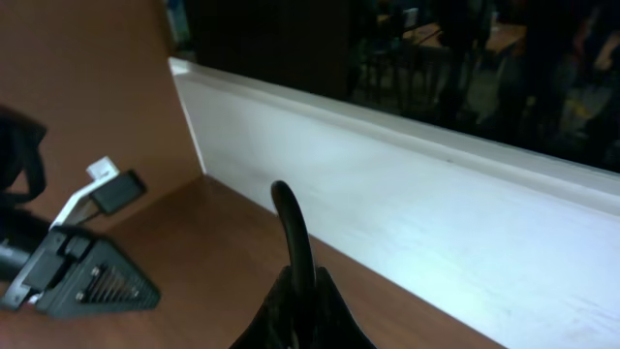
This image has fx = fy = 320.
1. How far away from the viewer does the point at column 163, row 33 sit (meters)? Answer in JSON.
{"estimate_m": 0.874}
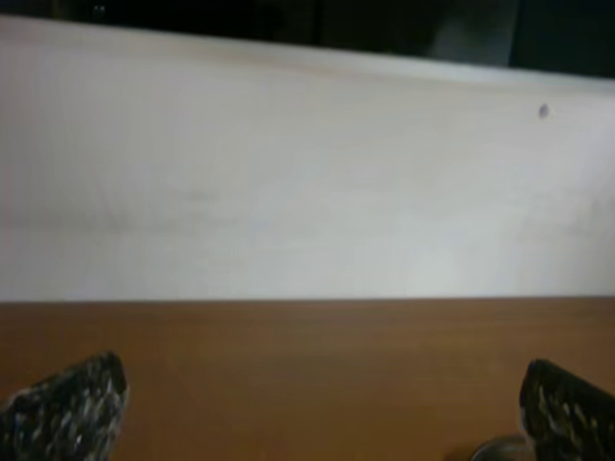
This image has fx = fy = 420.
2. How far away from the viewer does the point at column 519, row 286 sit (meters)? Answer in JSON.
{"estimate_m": 0.746}
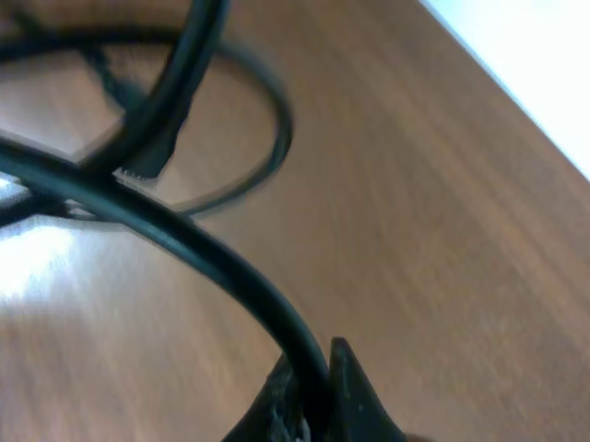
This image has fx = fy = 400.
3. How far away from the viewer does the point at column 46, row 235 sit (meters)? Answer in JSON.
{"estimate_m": 0.509}
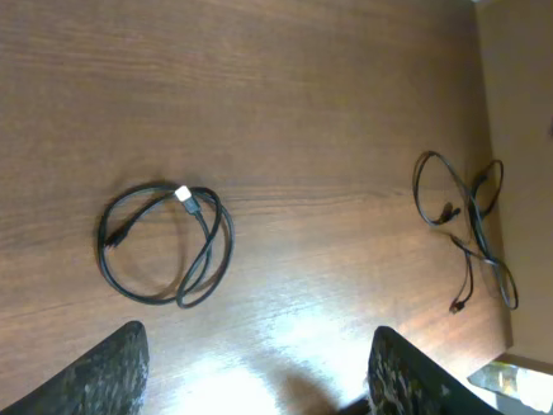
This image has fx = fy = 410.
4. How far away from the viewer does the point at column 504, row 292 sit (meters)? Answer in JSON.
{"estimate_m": 0.952}
